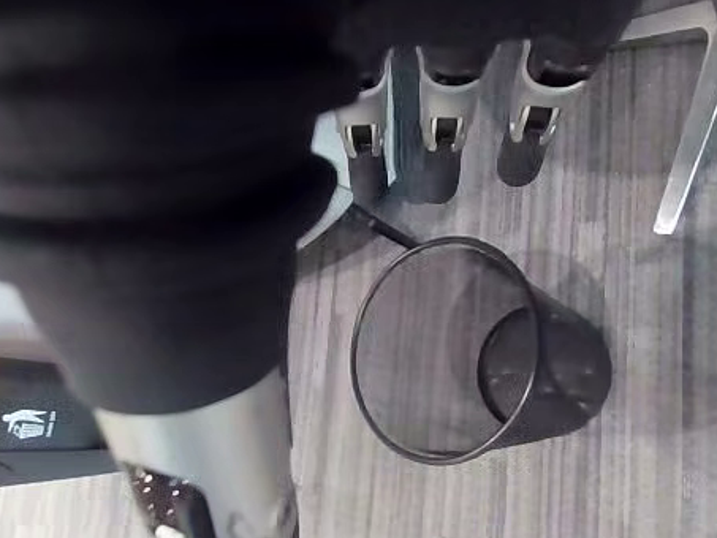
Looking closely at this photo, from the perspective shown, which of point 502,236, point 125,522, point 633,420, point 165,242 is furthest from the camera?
point 125,522

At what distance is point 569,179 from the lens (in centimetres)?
70.5

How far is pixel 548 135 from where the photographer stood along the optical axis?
0.536 ft

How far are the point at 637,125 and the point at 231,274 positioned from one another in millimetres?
741

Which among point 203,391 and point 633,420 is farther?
point 633,420

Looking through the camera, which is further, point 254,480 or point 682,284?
point 682,284

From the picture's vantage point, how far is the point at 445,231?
836 mm

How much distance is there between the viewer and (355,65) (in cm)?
5.9

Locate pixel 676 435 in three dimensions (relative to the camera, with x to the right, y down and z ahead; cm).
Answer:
(36.6, 19.2, 52.7)

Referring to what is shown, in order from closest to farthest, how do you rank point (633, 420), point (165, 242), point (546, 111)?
point (165, 242) < point (546, 111) < point (633, 420)

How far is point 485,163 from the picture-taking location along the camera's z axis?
824 mm

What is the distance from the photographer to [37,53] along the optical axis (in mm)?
41

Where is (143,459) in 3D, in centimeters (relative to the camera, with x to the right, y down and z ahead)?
(-3.0, 2.7, 6.4)

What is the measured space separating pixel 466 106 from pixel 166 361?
4.41 inches

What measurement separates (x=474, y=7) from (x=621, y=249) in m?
0.66

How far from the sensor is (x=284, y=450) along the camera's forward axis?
74 millimetres

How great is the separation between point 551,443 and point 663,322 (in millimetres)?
208

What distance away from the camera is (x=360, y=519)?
0.78 meters

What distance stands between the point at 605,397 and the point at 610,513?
13.8 centimetres

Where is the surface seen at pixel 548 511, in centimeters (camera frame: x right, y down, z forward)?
(24.7, 31.5, 58.8)

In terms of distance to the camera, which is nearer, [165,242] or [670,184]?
[165,242]

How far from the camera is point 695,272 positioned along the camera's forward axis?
56.7 cm

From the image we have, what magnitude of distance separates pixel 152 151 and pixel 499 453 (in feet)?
2.30
